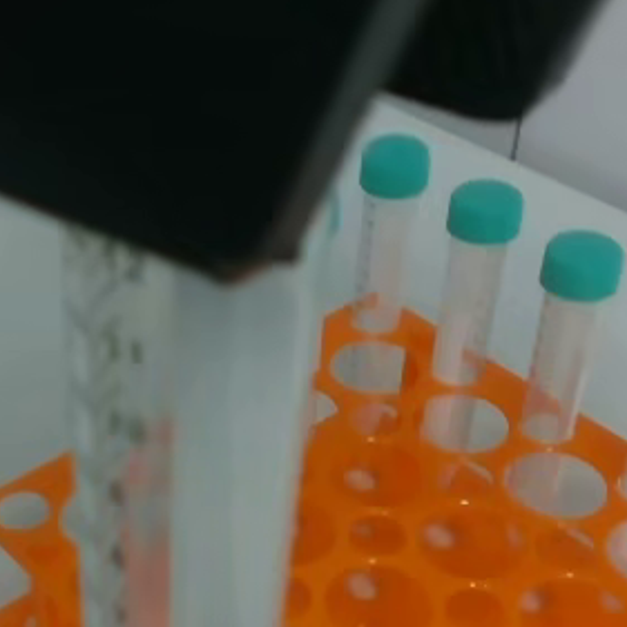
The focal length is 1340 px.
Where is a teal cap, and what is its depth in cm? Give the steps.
Location: (483, 215)
Edges: (449, 206), (521, 218)
Size in the image = √((521 - 449)² + (218 - 206)²) = 73 px
Actual size ≈ 2.1 cm
Distance from the camera = focal length · actual size / size in the image = 1340 · 2.1 / 73 = 38.5 cm
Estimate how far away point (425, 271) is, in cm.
56.4
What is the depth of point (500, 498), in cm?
39.9
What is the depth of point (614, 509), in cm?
39.0
